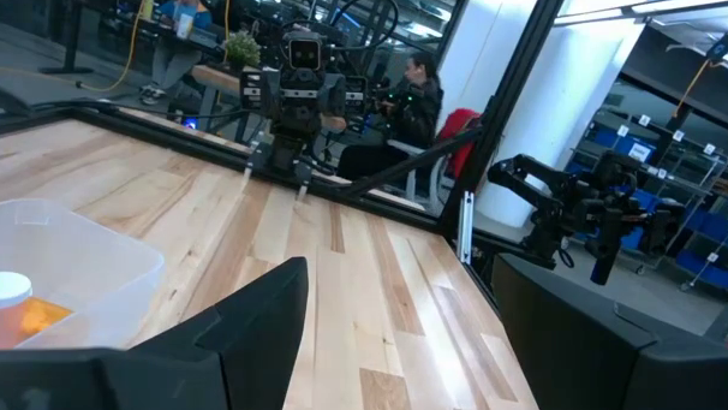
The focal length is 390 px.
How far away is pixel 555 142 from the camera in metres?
4.34

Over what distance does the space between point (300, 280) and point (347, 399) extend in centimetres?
26.7

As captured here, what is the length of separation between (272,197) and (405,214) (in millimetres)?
289

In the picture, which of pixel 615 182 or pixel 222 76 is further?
pixel 222 76

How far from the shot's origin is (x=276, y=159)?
0.74 m

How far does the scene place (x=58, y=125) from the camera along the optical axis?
0.61 metres

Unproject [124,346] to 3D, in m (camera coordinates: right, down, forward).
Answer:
(-0.186, 0.110, 0.299)

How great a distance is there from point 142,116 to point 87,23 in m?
4.39

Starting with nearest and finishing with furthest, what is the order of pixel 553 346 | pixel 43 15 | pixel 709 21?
pixel 553 346 < pixel 43 15 < pixel 709 21

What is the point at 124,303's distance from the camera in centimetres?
26.4

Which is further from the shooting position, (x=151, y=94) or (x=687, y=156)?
(x=687, y=156)

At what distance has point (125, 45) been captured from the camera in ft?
13.44

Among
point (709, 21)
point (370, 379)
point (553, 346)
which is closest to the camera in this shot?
point (553, 346)

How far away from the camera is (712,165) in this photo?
456.7cm

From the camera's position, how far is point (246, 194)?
643 mm

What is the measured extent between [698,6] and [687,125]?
7.328 feet

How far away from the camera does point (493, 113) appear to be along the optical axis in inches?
29.62

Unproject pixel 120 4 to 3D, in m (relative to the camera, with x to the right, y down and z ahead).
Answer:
(-2.431, -2.004, 3.838)

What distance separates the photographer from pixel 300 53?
564 millimetres

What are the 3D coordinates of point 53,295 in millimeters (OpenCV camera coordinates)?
(-247, 72, 306)

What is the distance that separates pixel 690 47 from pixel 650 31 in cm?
47.0

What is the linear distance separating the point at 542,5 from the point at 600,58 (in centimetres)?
421.3

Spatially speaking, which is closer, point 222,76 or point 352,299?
point 352,299
